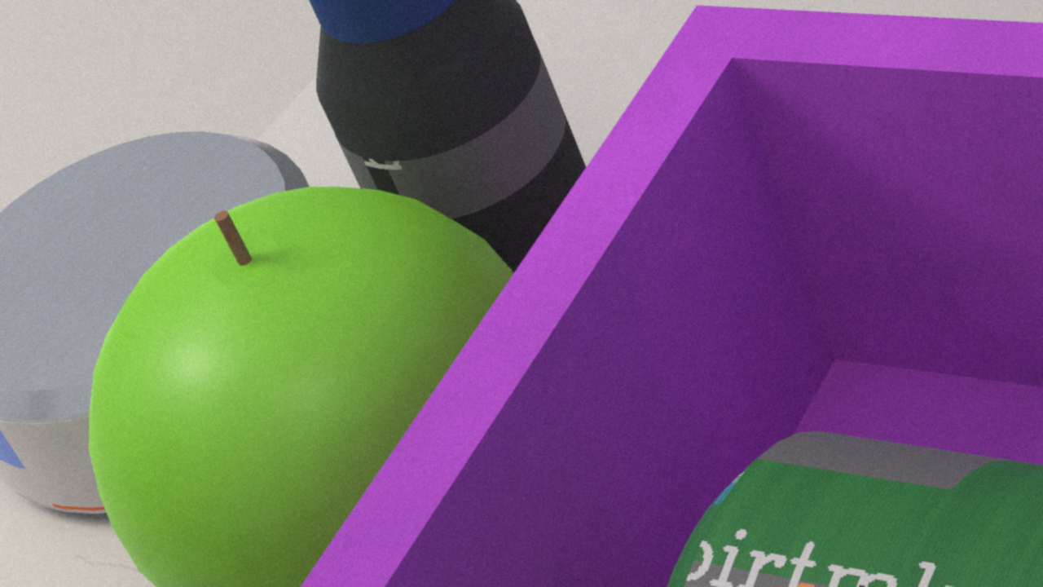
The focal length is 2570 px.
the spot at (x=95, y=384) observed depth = 44.4 cm
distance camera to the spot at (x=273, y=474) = 41.5 cm
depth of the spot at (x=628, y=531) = 42.2 cm
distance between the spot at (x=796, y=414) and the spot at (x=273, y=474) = 10.4 cm
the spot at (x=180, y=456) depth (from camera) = 42.1 cm
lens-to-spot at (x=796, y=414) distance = 46.8 cm
